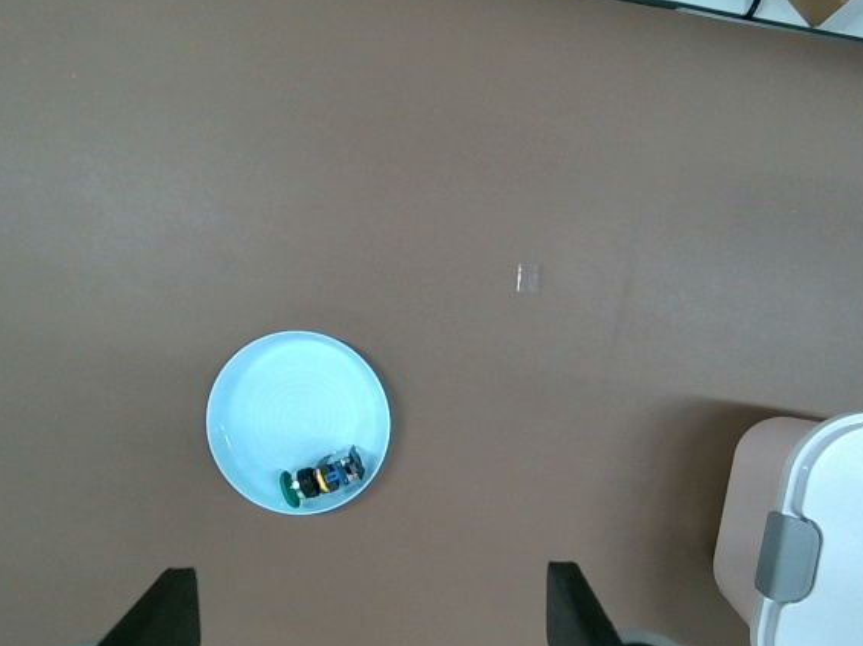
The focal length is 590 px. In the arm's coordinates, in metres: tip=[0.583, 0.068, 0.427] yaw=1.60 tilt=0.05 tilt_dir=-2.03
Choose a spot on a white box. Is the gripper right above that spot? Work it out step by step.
White box: at (837, 547)
Spot straight below the gripper: (424, 386)
Gap right in the image: about 0.312 m
Gap up in the image: about -0.108 m
Image right, in the arm's axes = (cos(yaw), sin(yaw)) = (cos(1.60), sin(1.60)) = (-0.029, 1.000)
Image up, in the arm's axes = (-sin(yaw), cos(yaw)) = (-1.000, -0.029)
Move = gap right * image right + gap up * image up = 0.312 * (-0.029, 1.000) + (-0.108) * (-1.000, -0.029) = (0.099, 0.315) m
New position = tip + move = (0.583, 0.068) + (0.099, 0.315) = (0.682, 0.383) m
Distance to move = sqrt(0.099^2 + 0.315^2) = 0.330 m
Lined up (within 0.02 m)? 0.330 >= 0.02, so no
